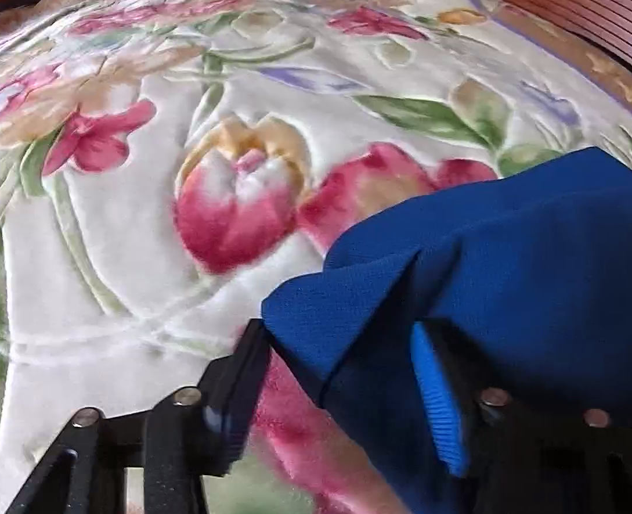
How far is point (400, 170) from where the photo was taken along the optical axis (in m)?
0.21

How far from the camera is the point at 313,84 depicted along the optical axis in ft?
0.89

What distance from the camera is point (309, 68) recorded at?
0.29m

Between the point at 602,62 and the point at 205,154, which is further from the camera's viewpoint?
the point at 602,62

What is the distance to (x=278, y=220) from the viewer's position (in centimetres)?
17.8

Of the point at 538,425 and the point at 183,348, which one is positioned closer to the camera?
the point at 538,425

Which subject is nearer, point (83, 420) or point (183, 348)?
point (83, 420)

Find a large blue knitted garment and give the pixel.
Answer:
(581, 258)

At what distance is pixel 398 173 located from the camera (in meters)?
0.21

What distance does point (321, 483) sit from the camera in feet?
0.34

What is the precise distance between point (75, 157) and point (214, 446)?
22.6 cm

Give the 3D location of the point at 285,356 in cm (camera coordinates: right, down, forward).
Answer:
(-1.0, 3.2, 11.0)

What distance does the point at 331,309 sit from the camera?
11.1 centimetres

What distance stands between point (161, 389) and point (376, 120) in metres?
0.22

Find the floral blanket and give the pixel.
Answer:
[116,258]

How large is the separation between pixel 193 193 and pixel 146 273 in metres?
0.06

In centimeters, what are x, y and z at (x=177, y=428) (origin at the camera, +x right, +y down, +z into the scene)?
(-3.0, 3.7, 6.7)

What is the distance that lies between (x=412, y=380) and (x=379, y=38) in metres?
0.40

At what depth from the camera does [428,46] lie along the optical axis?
1.156ft
